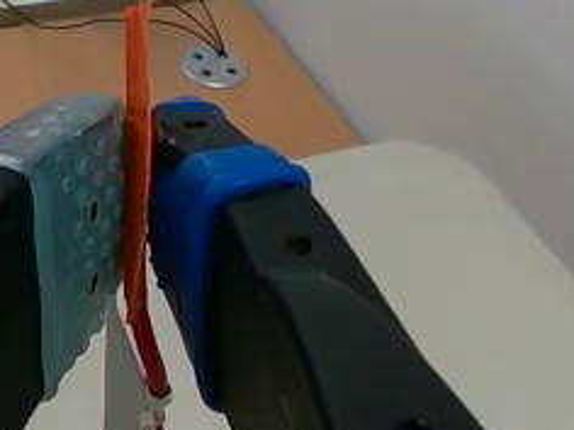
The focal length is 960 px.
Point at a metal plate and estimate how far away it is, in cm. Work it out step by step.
Location: (210, 69)
Opposite edges: (182, 60), (247, 73)
Size in the image = sqrt((247 - 182)^2 + (73 - 60)^2) = 66 px
True size ≈ 7.2 cm
Distance = focal length * true size / size in the image = 960 * 7.2 / 66 = 104.7 cm
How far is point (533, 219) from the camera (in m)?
0.805
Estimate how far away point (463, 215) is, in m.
0.623
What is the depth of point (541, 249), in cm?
61.2
